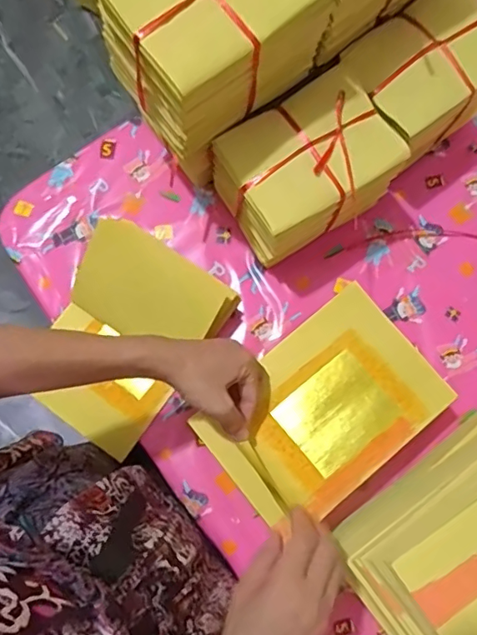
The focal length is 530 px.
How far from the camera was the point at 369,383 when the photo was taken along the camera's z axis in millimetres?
546

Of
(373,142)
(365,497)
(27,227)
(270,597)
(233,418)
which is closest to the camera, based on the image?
(270,597)

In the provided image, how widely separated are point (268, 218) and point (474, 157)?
0.321 metres

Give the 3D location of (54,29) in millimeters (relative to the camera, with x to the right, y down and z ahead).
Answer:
(-517, -811, 1562)

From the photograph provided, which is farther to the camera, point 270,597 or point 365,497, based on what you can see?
point 365,497

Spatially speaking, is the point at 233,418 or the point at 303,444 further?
the point at 303,444

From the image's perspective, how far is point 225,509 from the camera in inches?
22.81

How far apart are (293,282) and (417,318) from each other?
15.4 cm

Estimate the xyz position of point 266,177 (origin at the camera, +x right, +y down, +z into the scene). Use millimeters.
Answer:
(28, -137, 531)

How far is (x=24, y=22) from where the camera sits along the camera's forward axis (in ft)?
5.151

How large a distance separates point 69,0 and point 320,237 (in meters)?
1.344

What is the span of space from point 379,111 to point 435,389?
0.295 meters

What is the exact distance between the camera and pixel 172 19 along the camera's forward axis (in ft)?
1.408

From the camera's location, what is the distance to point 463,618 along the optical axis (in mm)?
354

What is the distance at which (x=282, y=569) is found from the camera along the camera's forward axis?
1.286 ft

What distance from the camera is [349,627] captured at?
1.811ft

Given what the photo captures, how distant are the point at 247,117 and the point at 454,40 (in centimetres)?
23.0

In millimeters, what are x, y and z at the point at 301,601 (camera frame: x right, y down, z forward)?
(46, 208, 380)

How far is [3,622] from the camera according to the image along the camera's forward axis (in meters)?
0.241

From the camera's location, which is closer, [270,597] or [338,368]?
[270,597]

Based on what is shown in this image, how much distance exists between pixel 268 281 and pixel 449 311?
0.718 ft

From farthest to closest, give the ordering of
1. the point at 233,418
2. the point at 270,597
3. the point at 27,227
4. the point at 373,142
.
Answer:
1. the point at 27,227
2. the point at 373,142
3. the point at 233,418
4. the point at 270,597

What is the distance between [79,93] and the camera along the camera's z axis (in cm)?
151.8
